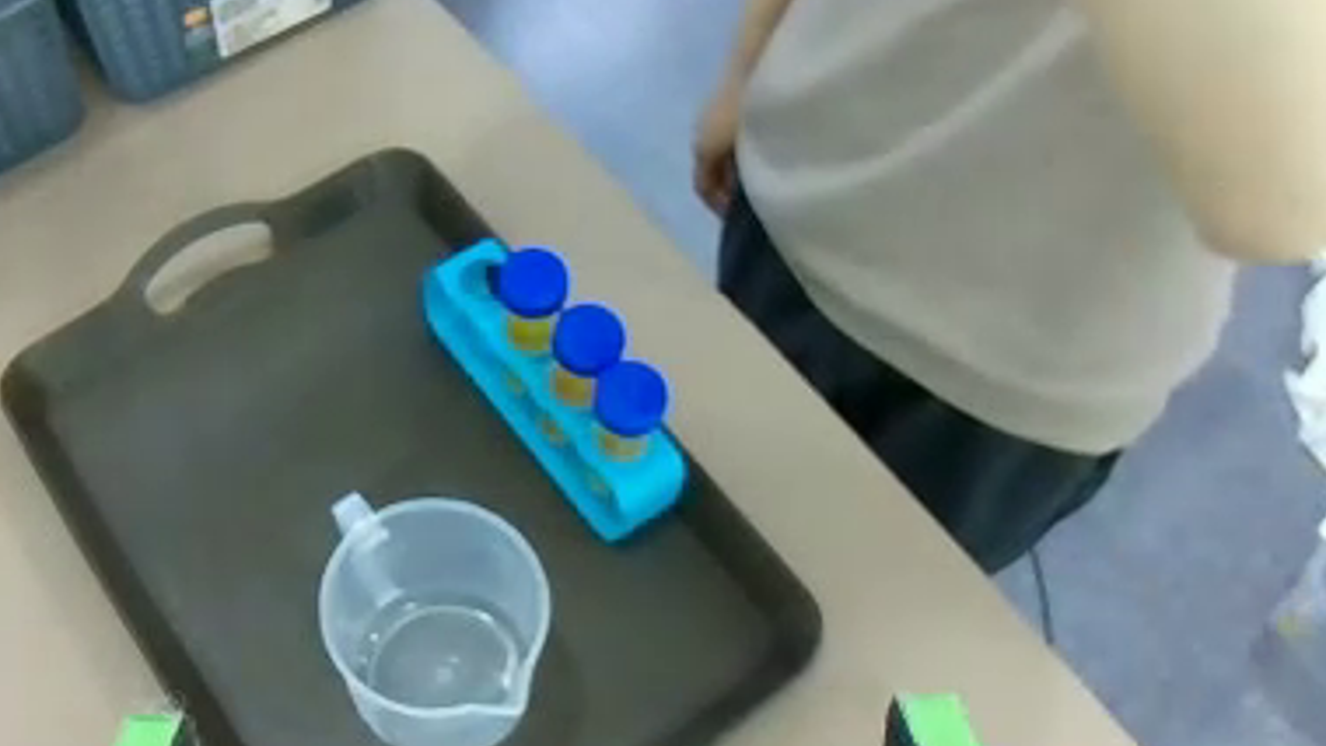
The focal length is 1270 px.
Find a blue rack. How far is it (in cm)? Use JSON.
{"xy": [617, 499], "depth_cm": 61.5}
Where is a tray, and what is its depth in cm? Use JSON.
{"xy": [197, 429], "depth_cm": 68.3}
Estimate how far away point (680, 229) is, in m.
1.90
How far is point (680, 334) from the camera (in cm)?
72.1
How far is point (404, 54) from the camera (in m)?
0.83
